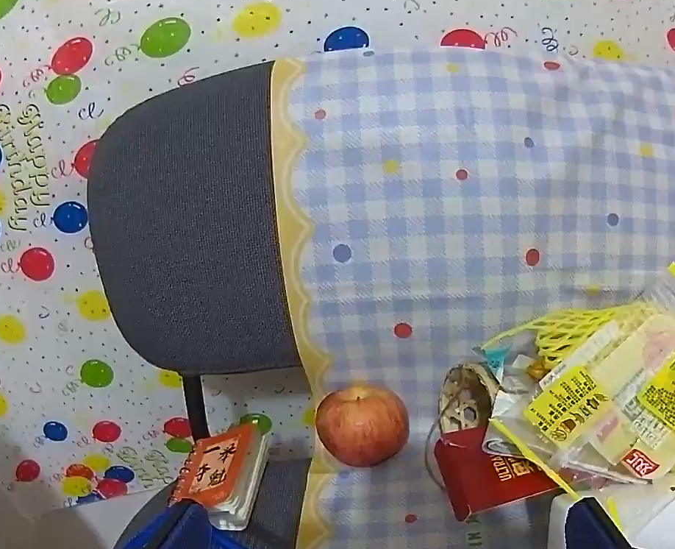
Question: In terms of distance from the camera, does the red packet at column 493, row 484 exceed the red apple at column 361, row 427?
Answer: No.

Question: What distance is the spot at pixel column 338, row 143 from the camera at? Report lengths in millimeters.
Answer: Roughly 362 mm.

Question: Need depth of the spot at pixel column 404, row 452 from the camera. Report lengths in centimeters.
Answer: Roughly 38.4 cm.

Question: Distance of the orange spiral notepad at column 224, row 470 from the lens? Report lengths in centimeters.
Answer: Roughly 35.7 cm.

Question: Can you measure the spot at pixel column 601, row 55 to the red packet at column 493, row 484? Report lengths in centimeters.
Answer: Roughly 52.0 cm.

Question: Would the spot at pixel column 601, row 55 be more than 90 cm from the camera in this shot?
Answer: No.

